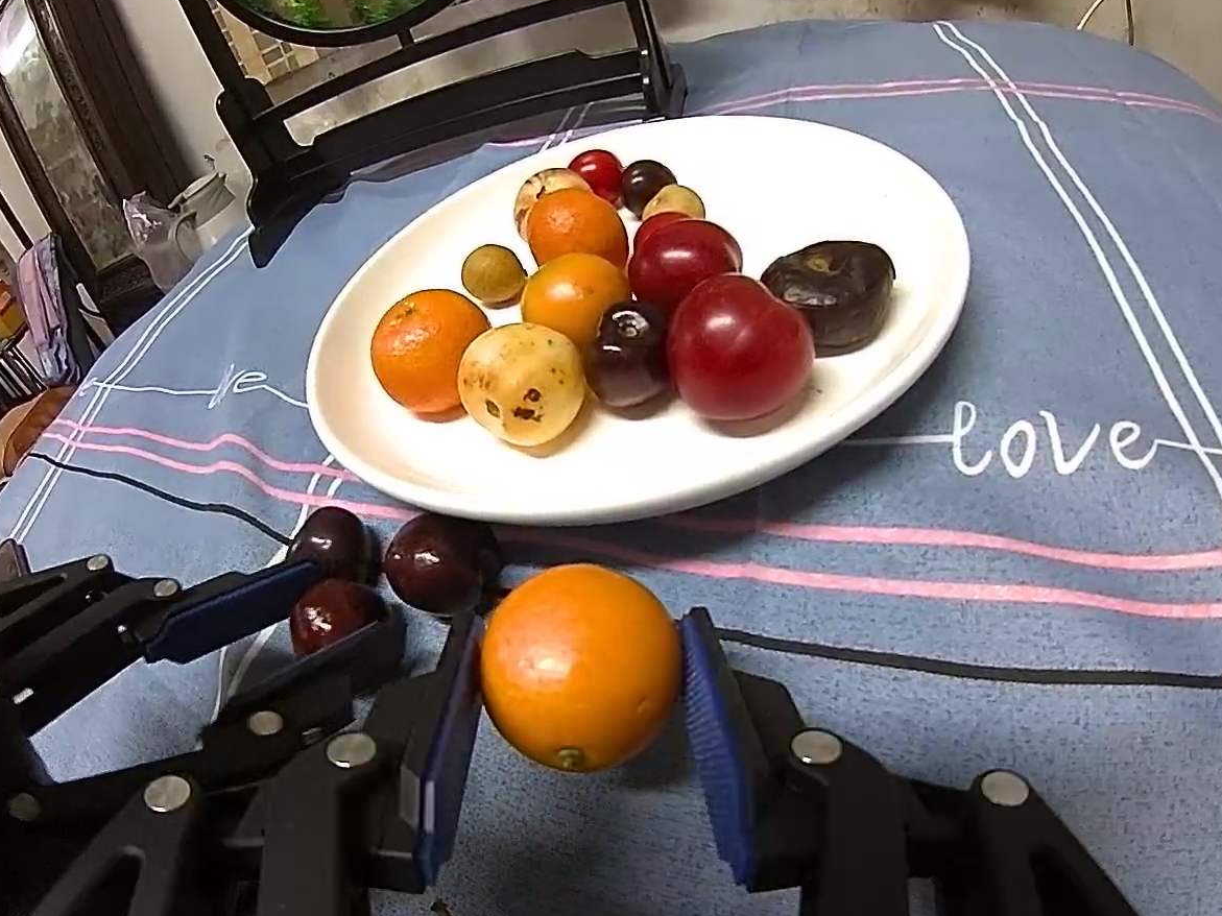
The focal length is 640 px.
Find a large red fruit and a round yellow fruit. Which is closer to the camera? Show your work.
Large red fruit: at (742, 351), depth ≈ 16.4 cm
Round yellow fruit: at (522, 375), depth ≈ 18.4 cm
Comparison: 16.4 < 18.4
Answer: large red fruit
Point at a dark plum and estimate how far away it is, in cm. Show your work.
Location: (440, 563)
Endpoints: (384, 556), (497, 575)
Size in the image = √((497 - 384)² + (575 - 556)²) = 115 px
Real size ≈ 3.3 cm
Depth = focal length × real size / size in the image = 640 × 3.3 / 115 = 18.4 cm
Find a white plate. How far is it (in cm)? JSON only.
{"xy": [783, 182], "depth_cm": 26.3}
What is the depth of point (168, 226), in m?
0.865
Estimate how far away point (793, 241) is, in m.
0.241
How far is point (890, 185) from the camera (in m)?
0.221
